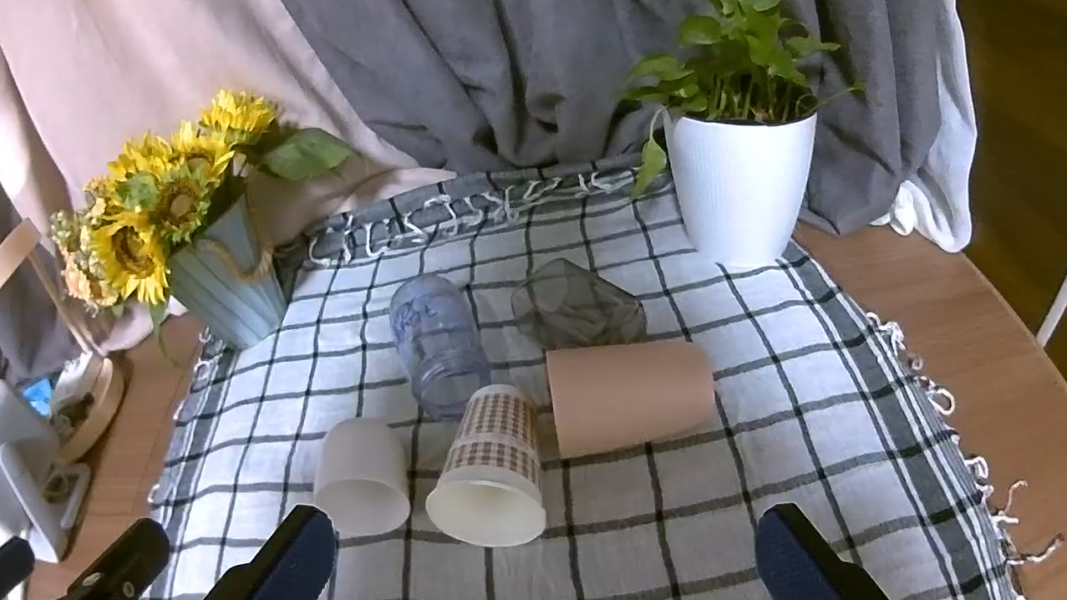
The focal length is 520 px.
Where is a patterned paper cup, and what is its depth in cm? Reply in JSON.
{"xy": [487, 494], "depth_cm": 30.0}
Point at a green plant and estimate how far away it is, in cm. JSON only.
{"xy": [738, 71], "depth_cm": 36.4}
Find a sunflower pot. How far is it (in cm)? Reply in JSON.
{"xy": [223, 275], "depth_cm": 46.0}
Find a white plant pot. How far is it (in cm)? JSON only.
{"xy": [738, 177], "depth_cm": 38.8}
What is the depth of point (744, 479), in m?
0.323
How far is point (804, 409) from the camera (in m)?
0.347
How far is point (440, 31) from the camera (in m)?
0.441
